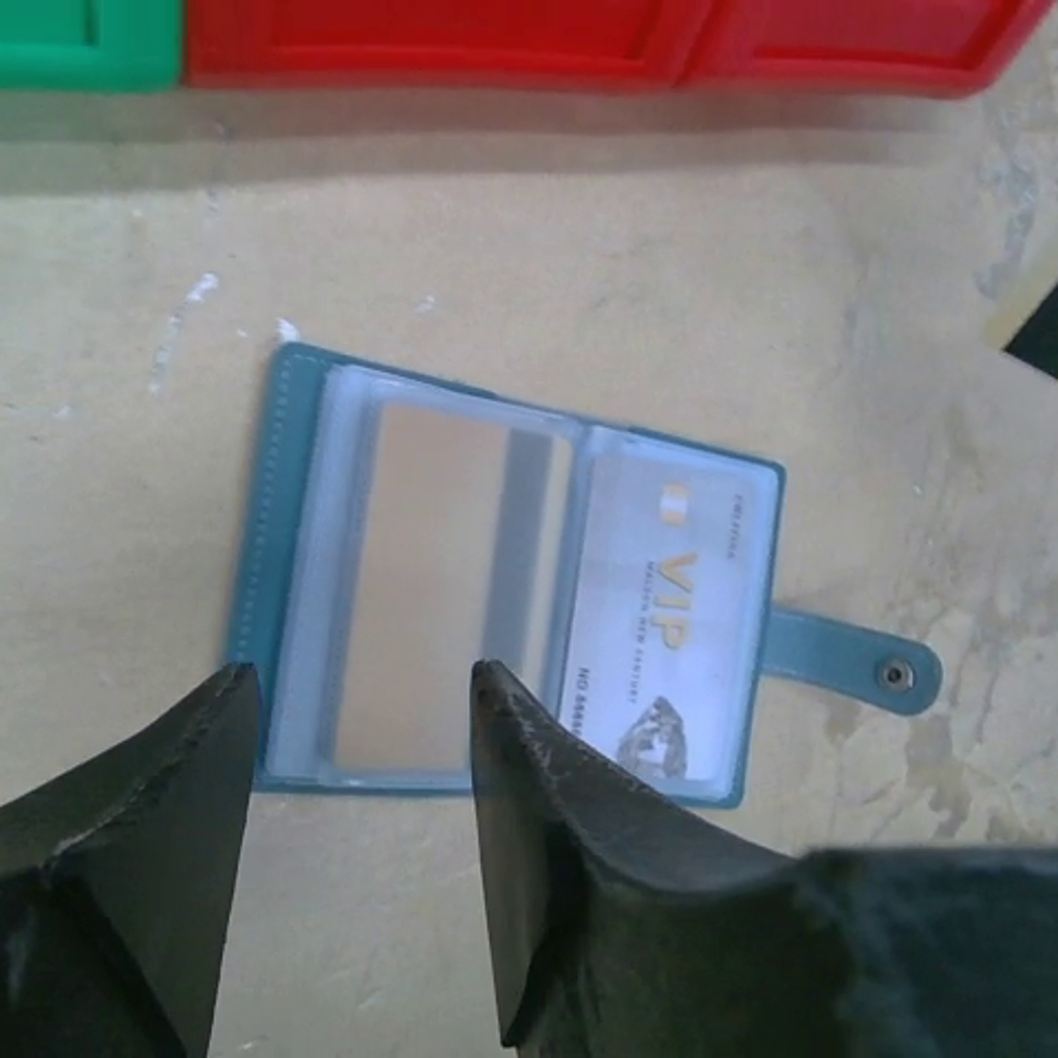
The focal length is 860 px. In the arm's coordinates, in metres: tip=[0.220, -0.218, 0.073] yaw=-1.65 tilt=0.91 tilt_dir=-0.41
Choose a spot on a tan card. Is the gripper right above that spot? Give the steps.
Tan card: at (433, 583)
Going straight down, the gripper lands at: (280, 647)
Gap right in the picture ≈ 0.038 m
Gap up in the picture ≈ 0.014 m
Picture right, in the arm's axes = (cos(yaw), sin(yaw)) = (cos(-1.65), sin(-1.65)) = (-0.079, -0.997)
Picture up, in the arm's axes = (-sin(yaw), cos(yaw)) = (0.997, -0.079)
Move = gap right × picture right + gap up × picture up = 0.038 × (-0.079, -0.997) + 0.014 × (0.997, -0.079) = (0.011, -0.039) m
Goal = tip + move = (0.220, -0.218) + (0.011, -0.039) = (0.231, -0.257) m
Length of the move = √(0.011² + (-0.039)²) = 0.041 m
Lined up (within 0.02 m)? 0.041 ≥ 0.02, so no
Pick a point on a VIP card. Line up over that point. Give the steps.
VIP card: at (664, 640)
Going straight down, the gripper lands at: (280, 647)
Gap right in the picture ≈ 0.107 m
Gap up in the picture ≈ -0.003 m
Picture right, in the arm's axes = (cos(yaw), sin(yaw)) = (cos(-1.65), sin(-1.65)) = (-0.079, -0.997)
Picture up, in the arm's axes = (-sin(yaw), cos(yaw)) = (0.997, -0.079)
Move = gap right × picture right + gap up × picture up = 0.107 × (-0.079, -0.997) + (-0.003) × (0.997, -0.079) = (-0.011, -0.106) m
Goal = tip + move = (0.220, -0.218) + (-0.011, -0.106) = (0.209, -0.324) m
Length of the move = √((-0.011)² + (-0.106)²) = 0.107 m
Lined up to begin with (within 0.02 m)? 0.107 ≥ 0.02, so no
